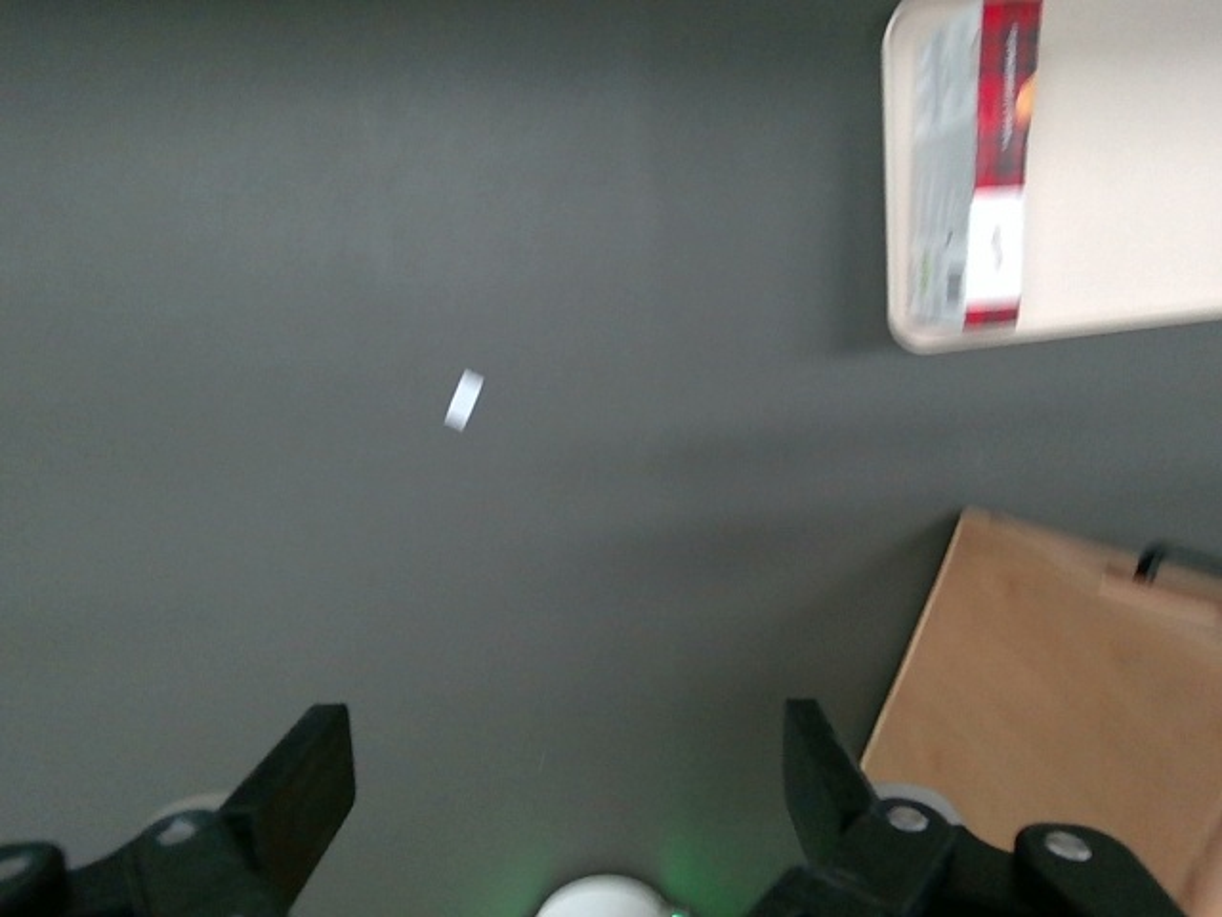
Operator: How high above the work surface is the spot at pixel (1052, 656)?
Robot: 17.0 cm.
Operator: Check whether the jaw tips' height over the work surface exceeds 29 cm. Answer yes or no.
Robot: Yes.
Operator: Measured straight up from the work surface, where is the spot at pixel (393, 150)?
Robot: 0.0 cm.
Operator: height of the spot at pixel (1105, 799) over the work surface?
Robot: 25.5 cm.
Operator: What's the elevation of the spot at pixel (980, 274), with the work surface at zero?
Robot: 9.5 cm.
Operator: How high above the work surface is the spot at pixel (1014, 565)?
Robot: 9.4 cm.
